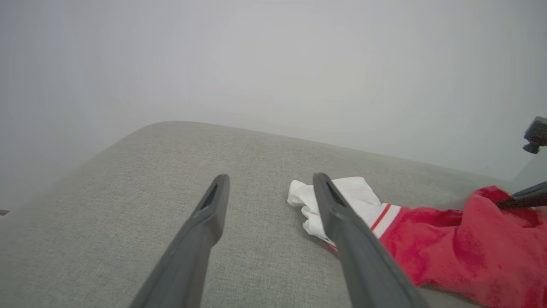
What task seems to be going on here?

A robot seems to be handling a piece of cloth, perhaps to spread or fold it.

Tell me whether the point @ column 461, row 248 is closer to the camera than the point at column 141, row 185. (Y/N)

Y

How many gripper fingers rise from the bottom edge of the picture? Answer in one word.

Two

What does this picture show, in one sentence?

A red and white piece of fabric lies crumpled on a grey surface in front of a pale wall, with dark gripper fingers in the foreground.

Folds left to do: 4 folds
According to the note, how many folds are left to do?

4 folds

